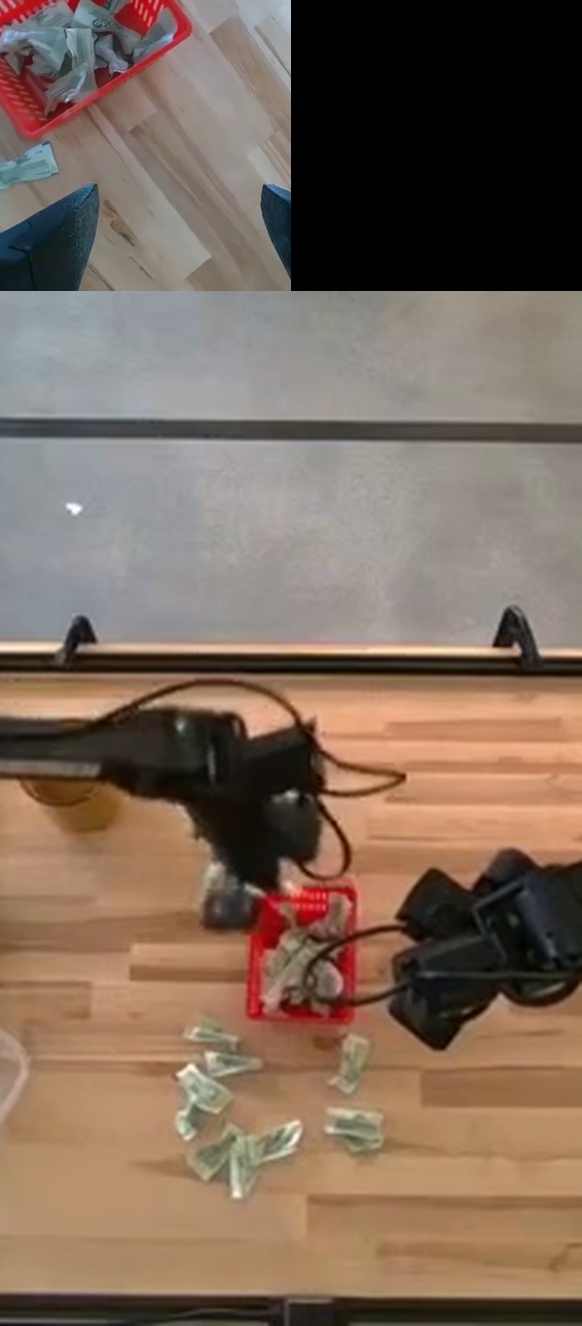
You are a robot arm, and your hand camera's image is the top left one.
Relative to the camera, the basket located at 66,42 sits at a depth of 23.2 cm.
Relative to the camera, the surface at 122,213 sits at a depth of 25.3 cm.
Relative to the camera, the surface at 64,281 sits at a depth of 7.7 cm.
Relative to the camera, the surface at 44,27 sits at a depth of 23.6 cm.
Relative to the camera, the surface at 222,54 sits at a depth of 26.9 cm.
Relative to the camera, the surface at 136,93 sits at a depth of 26.1 cm.
